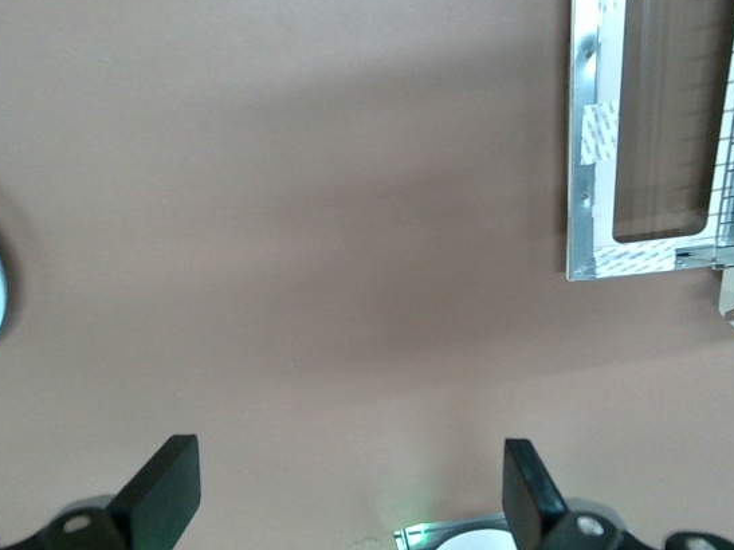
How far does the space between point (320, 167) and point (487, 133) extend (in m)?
0.15

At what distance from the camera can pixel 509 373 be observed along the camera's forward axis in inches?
22.56

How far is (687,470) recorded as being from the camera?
64.5cm

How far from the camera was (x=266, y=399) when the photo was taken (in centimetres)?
58.7

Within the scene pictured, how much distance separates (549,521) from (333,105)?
39.8 cm

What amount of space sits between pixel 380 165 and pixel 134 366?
0.34m

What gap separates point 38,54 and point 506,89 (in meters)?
0.39

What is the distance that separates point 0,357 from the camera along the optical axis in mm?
560

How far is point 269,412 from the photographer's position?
59.5cm

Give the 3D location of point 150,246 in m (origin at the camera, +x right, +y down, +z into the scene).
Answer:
(-0.206, -0.028, 0.502)

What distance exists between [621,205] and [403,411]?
1.058 feet

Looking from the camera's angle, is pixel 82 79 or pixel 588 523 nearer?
pixel 588 523

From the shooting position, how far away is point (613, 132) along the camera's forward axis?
42.3 cm

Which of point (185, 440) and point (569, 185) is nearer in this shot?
point (185, 440)

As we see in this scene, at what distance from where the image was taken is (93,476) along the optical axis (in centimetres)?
64.0

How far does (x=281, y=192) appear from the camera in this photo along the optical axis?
47.9cm

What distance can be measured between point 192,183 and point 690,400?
0.60 meters

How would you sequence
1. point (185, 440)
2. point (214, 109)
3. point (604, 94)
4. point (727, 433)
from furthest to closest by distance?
point (727, 433), point (214, 109), point (604, 94), point (185, 440)

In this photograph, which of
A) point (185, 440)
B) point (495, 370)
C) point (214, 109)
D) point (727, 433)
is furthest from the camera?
point (727, 433)

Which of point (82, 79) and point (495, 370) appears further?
point (495, 370)

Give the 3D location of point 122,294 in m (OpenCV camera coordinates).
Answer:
(-0.243, 0.019, 0.526)

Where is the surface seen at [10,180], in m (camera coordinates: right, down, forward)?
(-0.318, -0.085, 0.473)

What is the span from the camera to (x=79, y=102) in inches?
17.41
